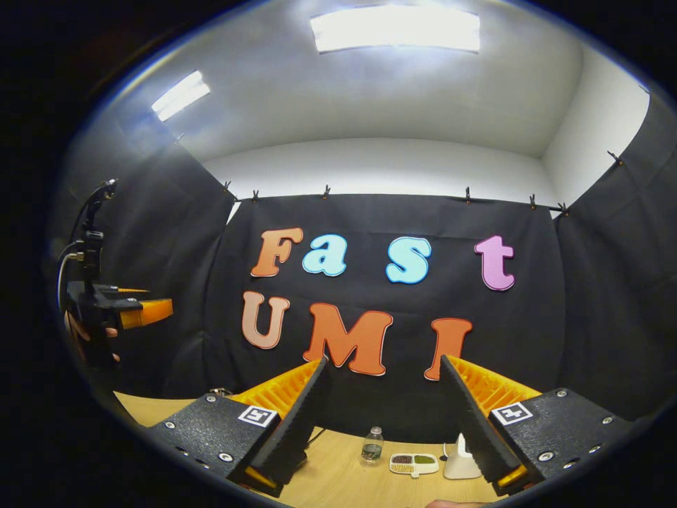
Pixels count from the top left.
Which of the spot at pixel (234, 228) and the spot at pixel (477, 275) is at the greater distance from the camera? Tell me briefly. Farther: the spot at pixel (234, 228)
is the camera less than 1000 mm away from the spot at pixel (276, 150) No
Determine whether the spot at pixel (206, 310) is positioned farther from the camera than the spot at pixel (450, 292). Yes
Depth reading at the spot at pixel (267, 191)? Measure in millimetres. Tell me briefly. Approximately 2293 mm.
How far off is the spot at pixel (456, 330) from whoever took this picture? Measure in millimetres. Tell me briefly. Maybe 689 mm.
